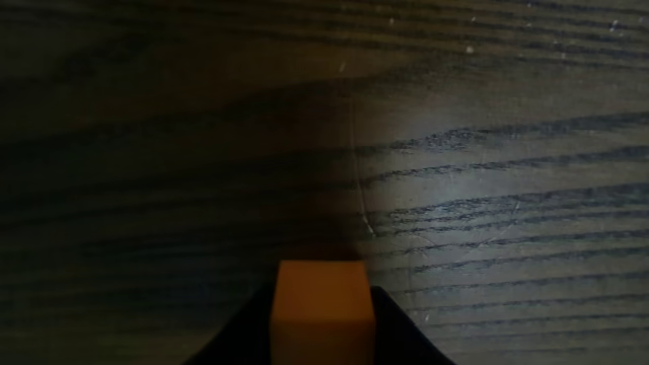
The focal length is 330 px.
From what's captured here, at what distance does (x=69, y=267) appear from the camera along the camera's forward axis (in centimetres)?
10.0

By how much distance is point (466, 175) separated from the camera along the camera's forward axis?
0.10 m

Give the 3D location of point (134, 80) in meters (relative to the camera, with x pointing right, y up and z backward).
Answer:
(-0.047, 0.027, -0.084)

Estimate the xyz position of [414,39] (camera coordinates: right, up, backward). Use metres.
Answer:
(0.025, 0.037, -0.083)

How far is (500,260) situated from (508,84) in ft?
0.18

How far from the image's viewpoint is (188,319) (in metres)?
0.11

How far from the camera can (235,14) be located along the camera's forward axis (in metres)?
0.08

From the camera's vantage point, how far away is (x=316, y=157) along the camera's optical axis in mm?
92

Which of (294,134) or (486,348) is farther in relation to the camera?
(486,348)

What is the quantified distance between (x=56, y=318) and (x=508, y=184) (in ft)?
0.48

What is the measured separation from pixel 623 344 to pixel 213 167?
152mm

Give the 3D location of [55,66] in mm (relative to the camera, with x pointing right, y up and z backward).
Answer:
(-66, 30, -82)

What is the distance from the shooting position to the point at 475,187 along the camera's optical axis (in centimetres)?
9.6

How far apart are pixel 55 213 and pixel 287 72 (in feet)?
0.26

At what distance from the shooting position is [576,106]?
0.09m

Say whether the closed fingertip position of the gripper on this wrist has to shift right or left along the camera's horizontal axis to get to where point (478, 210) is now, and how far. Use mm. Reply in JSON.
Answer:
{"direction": "right", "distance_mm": 48}

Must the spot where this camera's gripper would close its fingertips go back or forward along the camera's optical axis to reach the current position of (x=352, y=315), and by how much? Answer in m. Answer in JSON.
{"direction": "back", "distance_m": 0.020}

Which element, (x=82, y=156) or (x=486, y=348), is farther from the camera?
(x=486, y=348)

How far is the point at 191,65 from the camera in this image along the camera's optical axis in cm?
8.3

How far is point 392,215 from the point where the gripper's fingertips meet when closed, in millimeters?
34

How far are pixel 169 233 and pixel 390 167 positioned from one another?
0.222 feet

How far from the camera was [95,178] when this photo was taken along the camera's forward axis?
0.301ft

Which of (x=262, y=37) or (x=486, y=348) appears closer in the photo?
(x=262, y=37)

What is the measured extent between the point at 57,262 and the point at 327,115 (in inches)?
3.65

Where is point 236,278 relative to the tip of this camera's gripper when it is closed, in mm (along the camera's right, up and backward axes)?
(-25, 6, -6)
